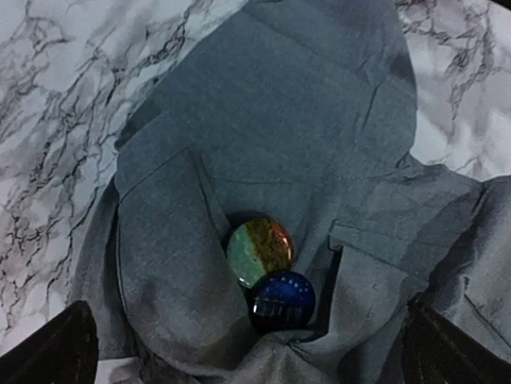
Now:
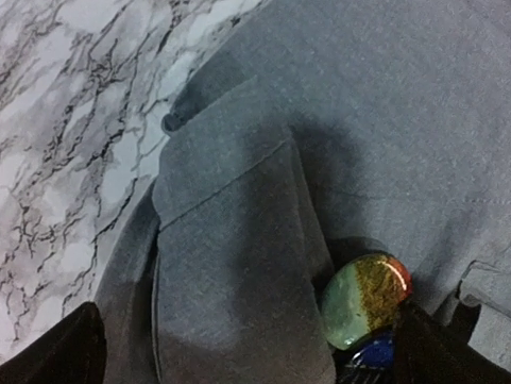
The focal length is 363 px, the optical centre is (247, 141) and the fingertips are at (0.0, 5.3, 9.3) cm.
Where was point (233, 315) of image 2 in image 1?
[167, 248]
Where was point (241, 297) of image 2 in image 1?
[171, 234]
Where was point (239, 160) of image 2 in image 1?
[162, 154]
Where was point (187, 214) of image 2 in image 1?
[135, 187]
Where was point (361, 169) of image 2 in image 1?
[242, 165]
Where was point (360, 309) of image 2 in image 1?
[255, 255]
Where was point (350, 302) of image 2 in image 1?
[246, 251]
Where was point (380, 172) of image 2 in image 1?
[255, 166]
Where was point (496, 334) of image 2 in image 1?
[363, 267]
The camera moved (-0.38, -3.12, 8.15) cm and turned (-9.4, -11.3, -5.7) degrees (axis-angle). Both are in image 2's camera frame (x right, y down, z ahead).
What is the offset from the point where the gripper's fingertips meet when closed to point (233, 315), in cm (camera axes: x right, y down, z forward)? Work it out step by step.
Match in image 1: (167, 248)
Lens distortion: significant, but it mostly cancels in the depth
With the camera's turn undone = (167, 248) rotated by (9.4, 11.3, 5.7) degrees = (235, 179)
Parallax in y = 179 - 315 = -136 px
Pixels from centre = 179 - 141 = 38 px
Depth = (focal length · move down - pixels from centre · move ahead) / parallax = (363 · (-3.12) - 38 · 8.15) / (-136) = (-1132.56 - 309.7) / (-136) = -1442.26 / (-136) = 10.6 cm
Right of the camera ≈ -0.5 cm
Down from the camera ≈ 5.5 cm
From the fingertips = (right, down, depth) - fingertips = (-0.5, 5.5, 10.6) - (0.0, 5.3, 9.3) = (-0.5, 0.2, 1.3) cm
Between the fingers? maybe
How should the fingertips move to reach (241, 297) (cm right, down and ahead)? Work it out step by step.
Match in image 1: (171, 234)
Lens distortion: significant, but it mostly cancels in the depth
With the camera's turn undone = (171, 234) rotated by (9.4, 11.3, 5.7) degrees = (239, 167)
Parallax in y = 167 - 297 = -130 px
Pixels from centre = 167 - 141 = 26 px
Depth = (focal length · move down - pixels from centre · move ahead) / parallax = (363 · (-3.12) - 26 · 8.15) / (-130) = (-1132.56 - 211.9) / (-130) = -1344.46 / (-130) = 10.3 cm
Right of the camera ≈ -0.2 cm
Down from the camera ≈ 4.7 cm
From the fingertips = (right, down, depth) - fingertips = (-0.2, 4.7, 10.3) - (0.0, 5.3, 9.3) = (-0.2, -0.6, 1.0) cm
Between the fingers? maybe
